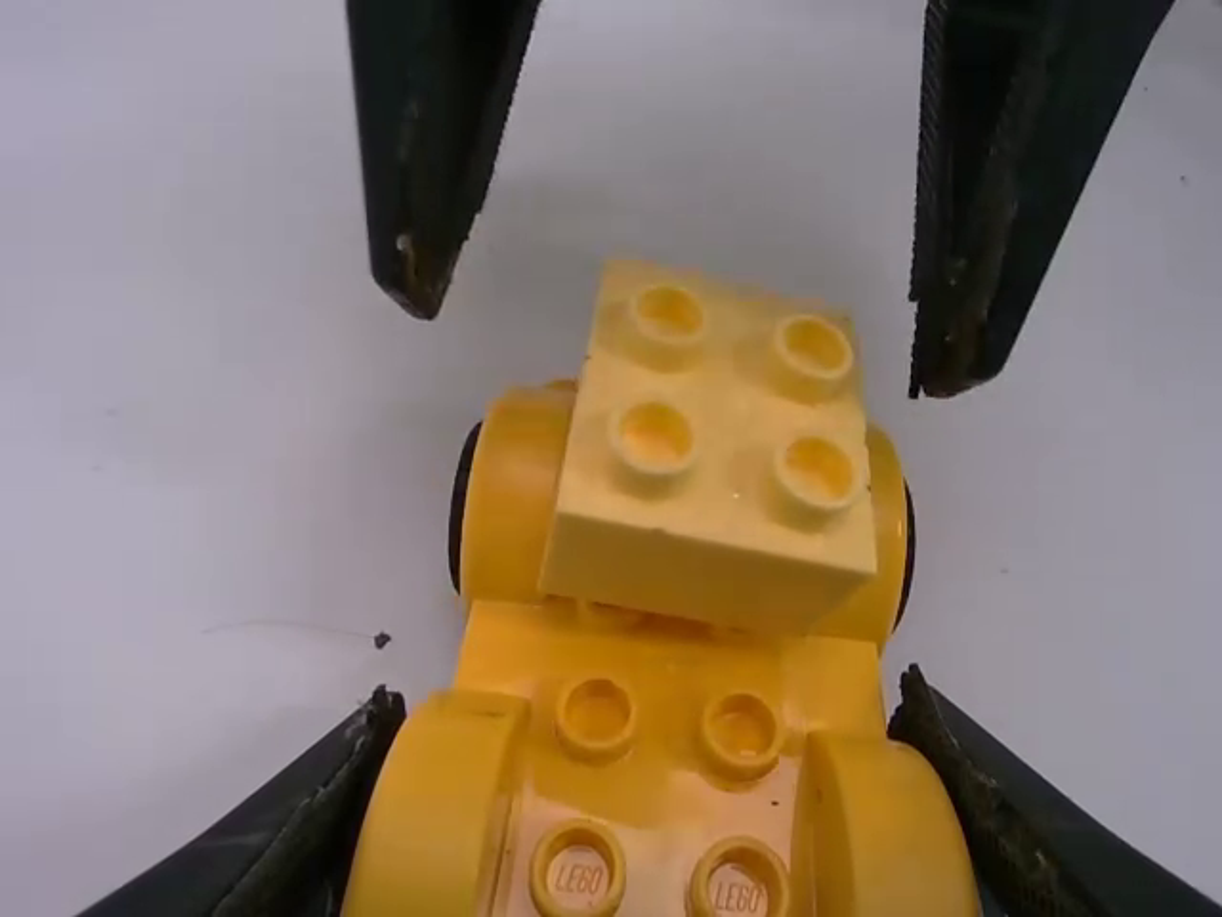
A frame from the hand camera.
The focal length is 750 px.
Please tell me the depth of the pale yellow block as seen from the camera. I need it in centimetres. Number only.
7.8
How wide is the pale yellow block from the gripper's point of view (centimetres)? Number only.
3.2
